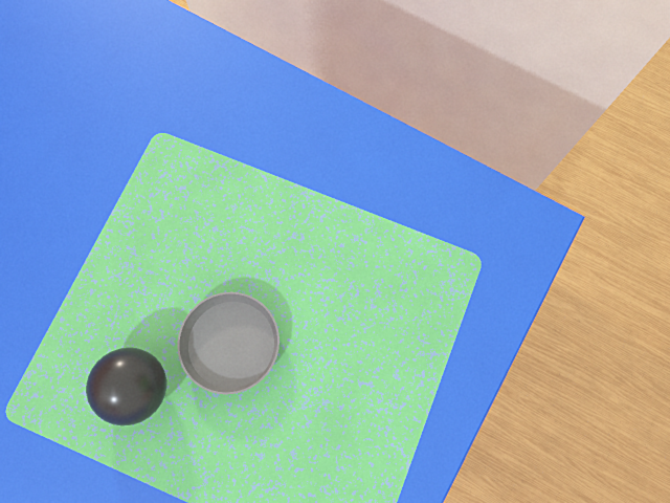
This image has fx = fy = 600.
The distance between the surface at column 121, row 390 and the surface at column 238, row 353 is 0.093 m.
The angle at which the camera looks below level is 74°.
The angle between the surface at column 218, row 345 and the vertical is 90°.
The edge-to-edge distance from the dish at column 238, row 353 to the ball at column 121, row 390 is 0.013 m.
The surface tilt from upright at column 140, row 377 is 52°.
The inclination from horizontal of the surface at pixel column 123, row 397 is 24°.
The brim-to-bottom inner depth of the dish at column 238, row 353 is 0.013 m.
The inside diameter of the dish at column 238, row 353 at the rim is 0.076 m.
